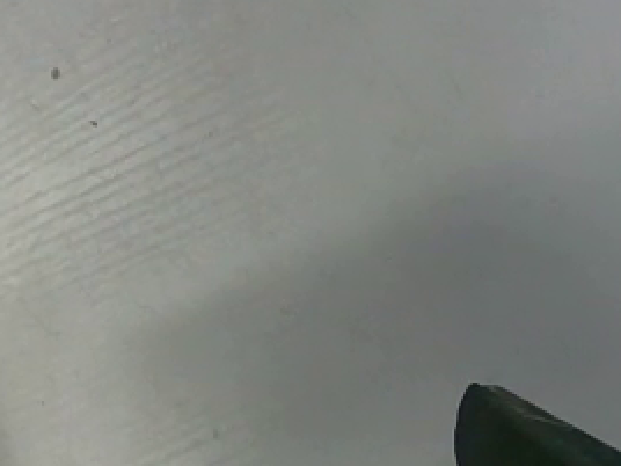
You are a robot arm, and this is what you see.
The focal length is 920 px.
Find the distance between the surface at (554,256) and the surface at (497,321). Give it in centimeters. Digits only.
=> 2
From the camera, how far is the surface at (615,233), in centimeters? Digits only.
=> 25
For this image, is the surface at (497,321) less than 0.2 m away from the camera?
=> no
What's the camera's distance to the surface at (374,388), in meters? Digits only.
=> 0.24
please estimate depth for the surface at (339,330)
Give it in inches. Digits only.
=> 10
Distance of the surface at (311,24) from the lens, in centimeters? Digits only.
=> 24
